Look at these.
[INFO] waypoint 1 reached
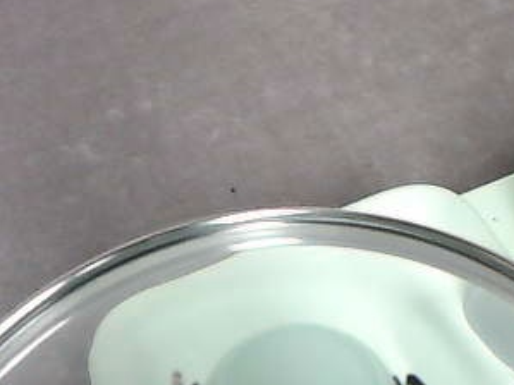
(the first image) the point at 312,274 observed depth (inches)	7
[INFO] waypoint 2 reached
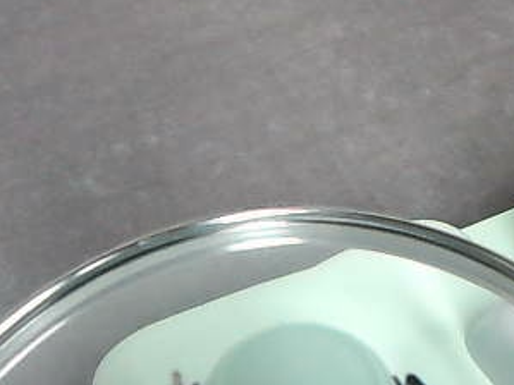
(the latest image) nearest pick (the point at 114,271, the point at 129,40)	point at 114,271
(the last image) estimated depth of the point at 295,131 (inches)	19
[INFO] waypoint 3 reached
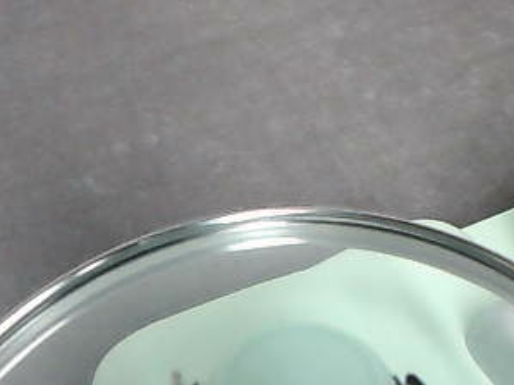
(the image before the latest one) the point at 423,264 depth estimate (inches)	7
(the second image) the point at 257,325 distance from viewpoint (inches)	10
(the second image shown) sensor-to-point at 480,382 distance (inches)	10
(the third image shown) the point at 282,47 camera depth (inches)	21
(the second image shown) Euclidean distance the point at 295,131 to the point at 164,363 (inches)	12
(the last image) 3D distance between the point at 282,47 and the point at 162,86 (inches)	3
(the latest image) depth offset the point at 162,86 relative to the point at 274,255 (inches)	12
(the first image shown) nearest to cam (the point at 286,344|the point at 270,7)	point at 286,344
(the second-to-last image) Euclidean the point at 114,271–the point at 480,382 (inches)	6
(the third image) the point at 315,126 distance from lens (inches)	19
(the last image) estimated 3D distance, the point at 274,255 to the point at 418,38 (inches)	15
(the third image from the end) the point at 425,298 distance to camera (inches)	7
